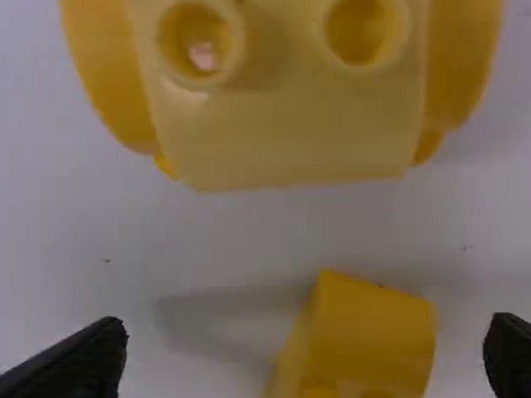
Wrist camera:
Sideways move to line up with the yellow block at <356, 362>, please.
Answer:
right 0.011 meters
